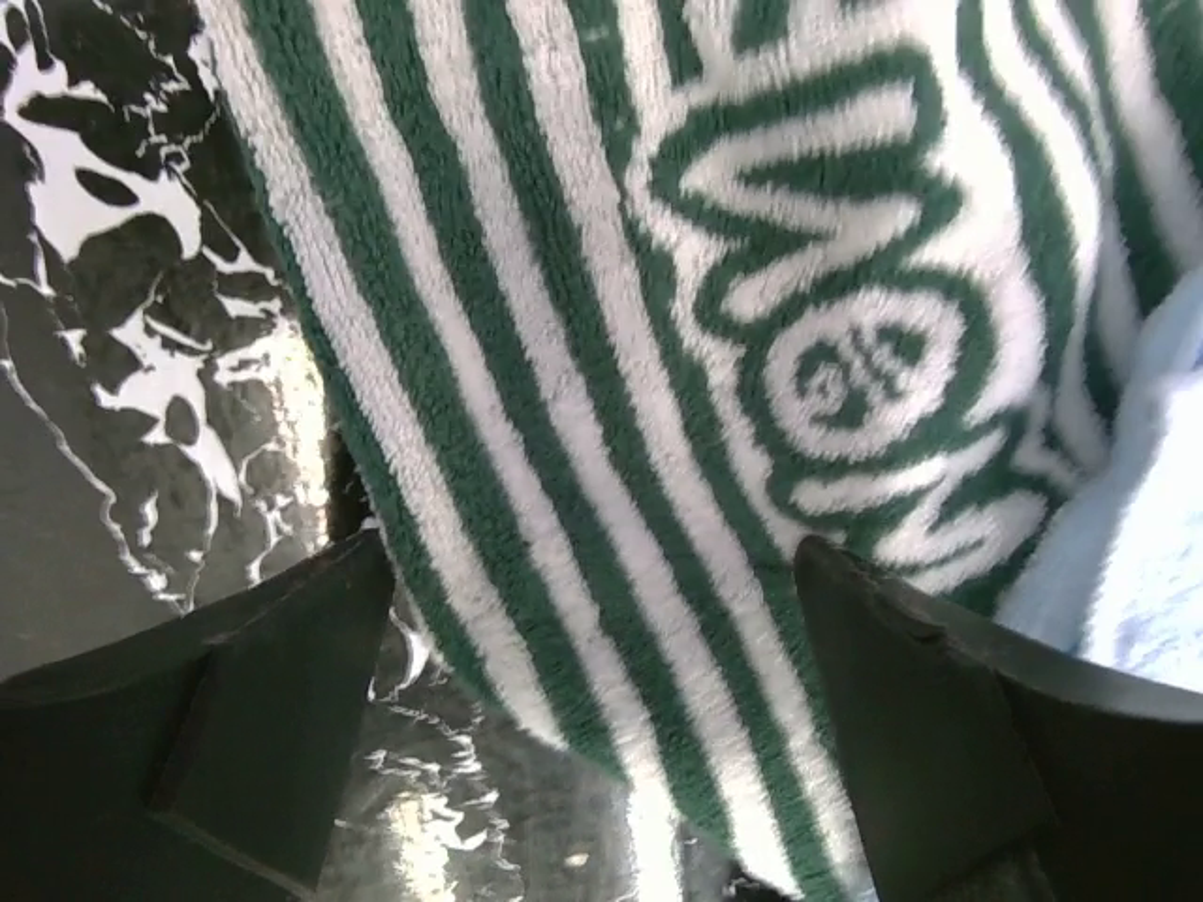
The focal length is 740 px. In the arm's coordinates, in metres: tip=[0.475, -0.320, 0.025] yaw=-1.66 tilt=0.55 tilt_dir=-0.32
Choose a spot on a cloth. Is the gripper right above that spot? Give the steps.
Cloth: pixel (574, 395)
Going straight down, the gripper lands at: (594, 553)
Offset right in the image ≈ -0.004 m
Offset up in the image ≈ 0.033 m
Image right, in the arm's axes = (cos(yaw), sin(yaw)) = (cos(-1.66), sin(-1.66)) = (-0.089, -0.996)
Image up, in the arm's axes = (-sin(yaw), cos(yaw)) = (0.996, -0.089)
Move = offset right · image right + offset up · image up = -0.004 · (-0.089, -0.996) + 0.033 · (0.996, -0.089) = (0.033, 0.001) m
New position = tip + move = (0.475, -0.320) + (0.033, 0.001) = (0.508, -0.319) m
Length of the move = √(0.033² + 0.001²) = 0.033 m
Lined up (within 0.02 m)? 0.033 ≥ 0.02, so no
